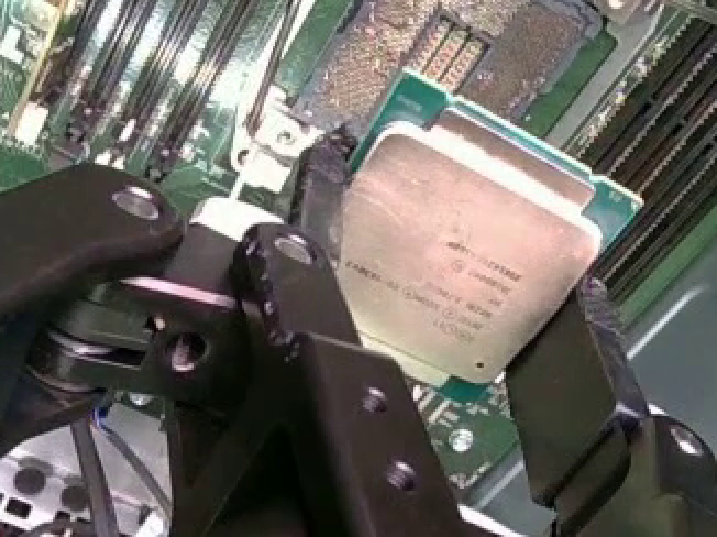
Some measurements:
Point (473, 69) appears at a camera distance of 8.2 inches.
The distance between the lens and point (451, 318) is 6.1 inches.
The depth of point (509, 309) is 6.1 inches.
